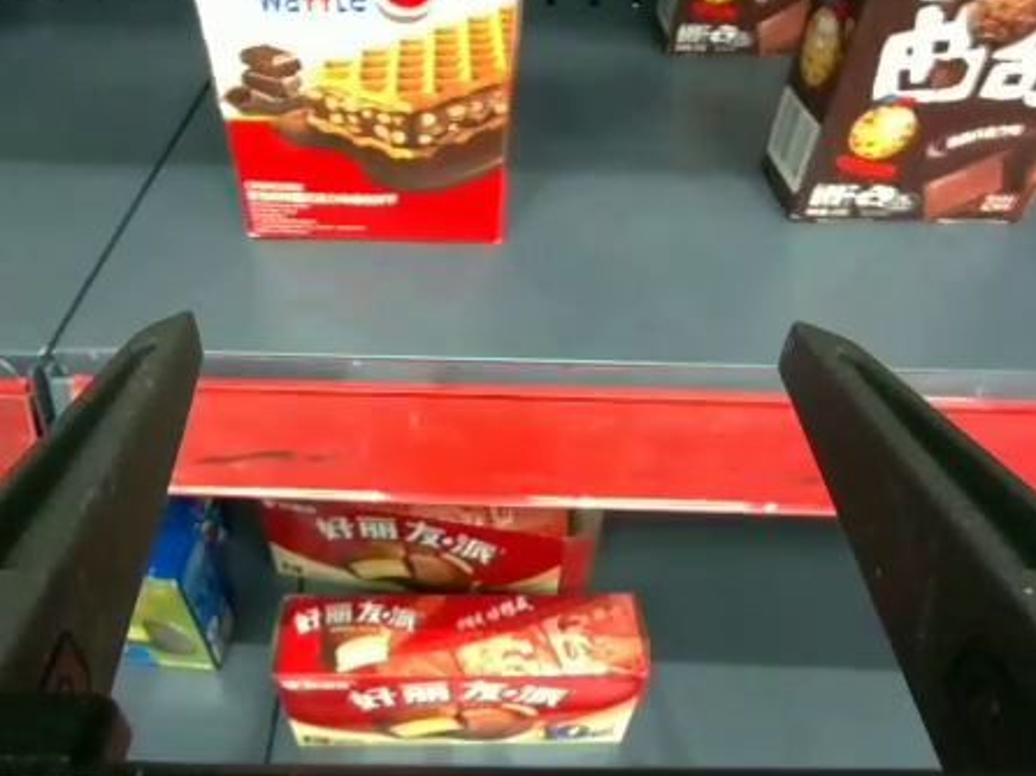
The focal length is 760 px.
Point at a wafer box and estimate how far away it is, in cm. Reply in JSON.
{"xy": [365, 87], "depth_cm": 25.8}
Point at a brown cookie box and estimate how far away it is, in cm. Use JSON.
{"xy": [960, 75], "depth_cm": 26.0}
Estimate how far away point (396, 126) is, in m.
0.27
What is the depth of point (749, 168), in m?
0.34
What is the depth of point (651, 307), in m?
0.27
